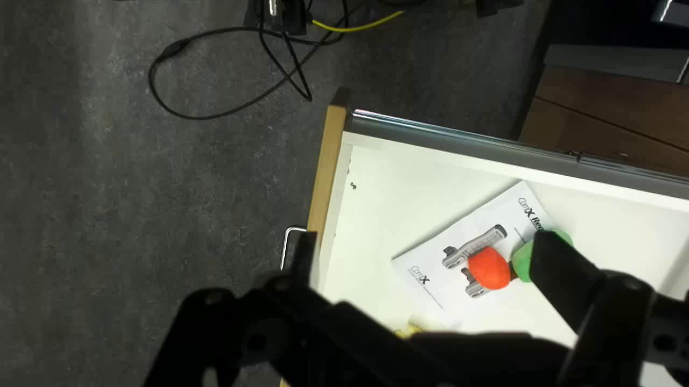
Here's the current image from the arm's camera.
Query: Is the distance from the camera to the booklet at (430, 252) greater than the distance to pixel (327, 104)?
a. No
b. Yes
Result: a
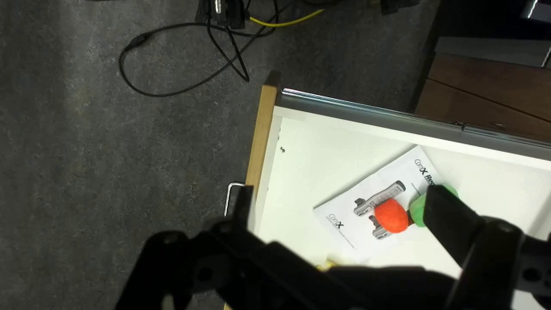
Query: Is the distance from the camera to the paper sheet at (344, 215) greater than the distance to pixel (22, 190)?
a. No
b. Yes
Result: a
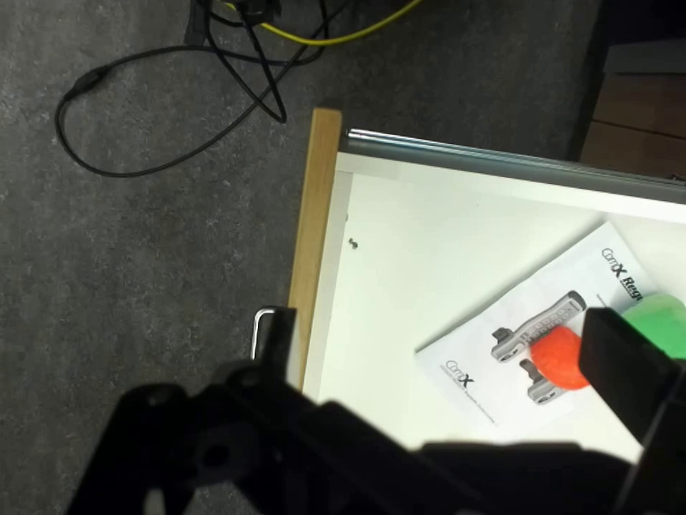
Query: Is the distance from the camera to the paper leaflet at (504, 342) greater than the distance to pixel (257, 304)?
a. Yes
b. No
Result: b
